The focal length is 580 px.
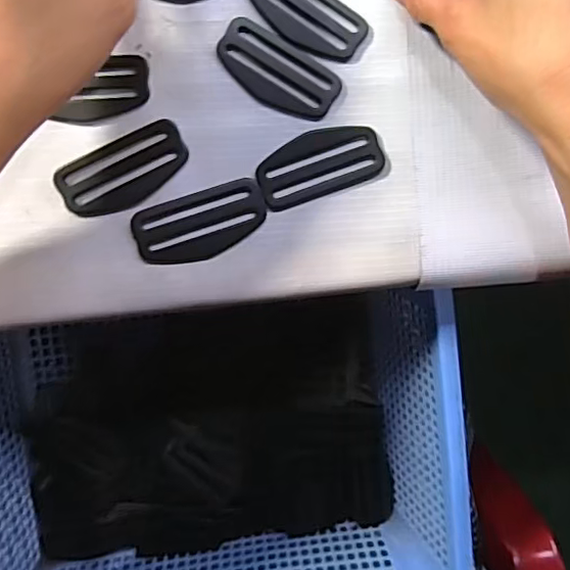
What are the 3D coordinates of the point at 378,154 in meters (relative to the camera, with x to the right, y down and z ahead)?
(0.044, -0.063, 0.270)

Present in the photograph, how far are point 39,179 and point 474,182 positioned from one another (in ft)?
0.664

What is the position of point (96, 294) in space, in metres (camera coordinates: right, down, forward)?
(-0.084, 0.002, 0.265)

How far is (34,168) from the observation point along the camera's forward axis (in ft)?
0.842

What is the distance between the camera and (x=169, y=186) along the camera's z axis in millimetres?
264

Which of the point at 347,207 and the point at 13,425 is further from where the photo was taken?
the point at 13,425

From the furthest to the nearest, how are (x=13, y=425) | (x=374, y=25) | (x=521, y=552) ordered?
(x=521, y=552)
(x=13, y=425)
(x=374, y=25)

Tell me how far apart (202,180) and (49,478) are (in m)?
0.278

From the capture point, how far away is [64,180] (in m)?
0.259

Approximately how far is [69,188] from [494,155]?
0.199 meters

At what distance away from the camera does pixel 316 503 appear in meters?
0.451

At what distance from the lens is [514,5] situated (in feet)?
0.645

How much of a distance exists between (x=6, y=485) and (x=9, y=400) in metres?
0.052

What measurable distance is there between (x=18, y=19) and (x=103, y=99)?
98mm

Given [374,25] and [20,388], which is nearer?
[374,25]

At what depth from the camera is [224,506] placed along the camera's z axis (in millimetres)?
446

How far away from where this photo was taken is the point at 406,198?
27.4cm

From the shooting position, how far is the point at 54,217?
0.859 ft

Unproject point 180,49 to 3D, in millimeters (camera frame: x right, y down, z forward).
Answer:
(-49, -109, 255)

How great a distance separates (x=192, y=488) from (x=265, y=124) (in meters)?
0.283

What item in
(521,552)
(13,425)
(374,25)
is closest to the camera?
(374,25)

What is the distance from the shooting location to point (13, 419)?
0.415m
